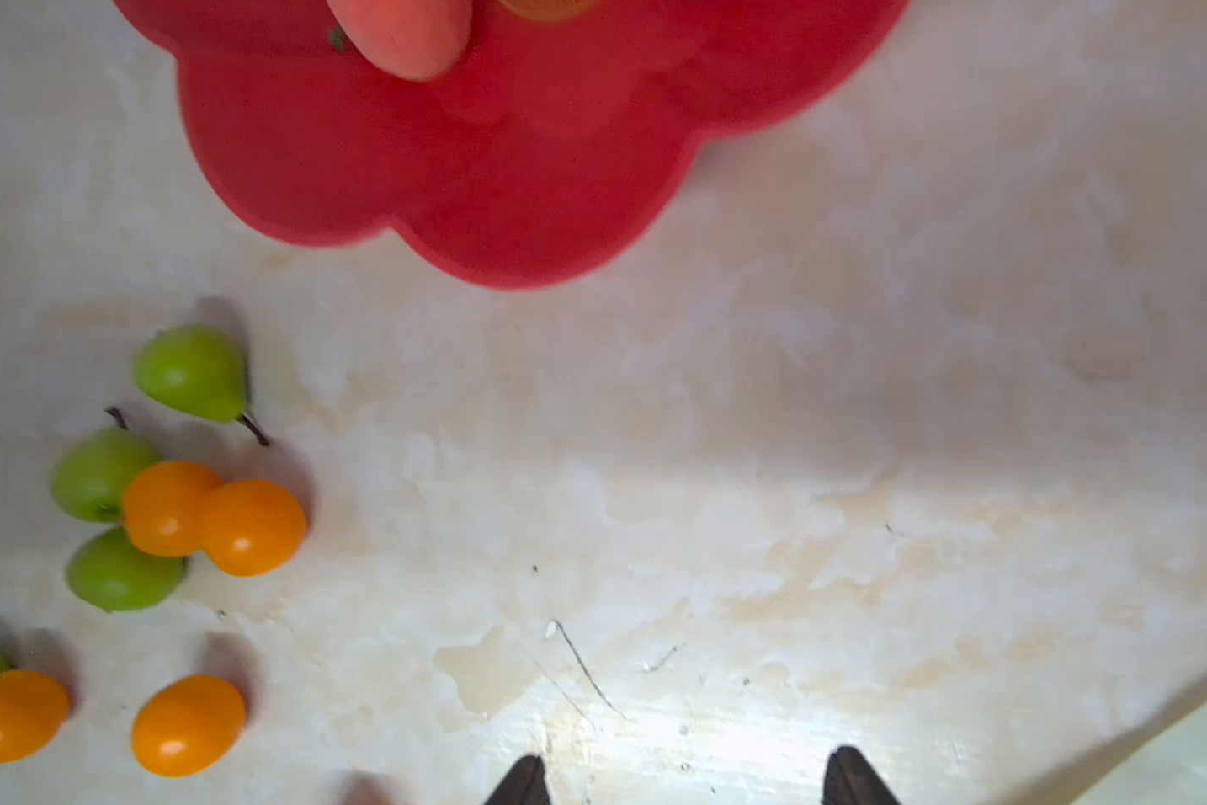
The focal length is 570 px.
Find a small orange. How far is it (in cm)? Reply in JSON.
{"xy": [251, 516], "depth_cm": 19.7}
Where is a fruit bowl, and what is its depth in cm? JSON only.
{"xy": [520, 165], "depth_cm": 18.8}
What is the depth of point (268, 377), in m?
0.22
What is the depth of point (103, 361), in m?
0.24
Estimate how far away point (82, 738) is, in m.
0.25
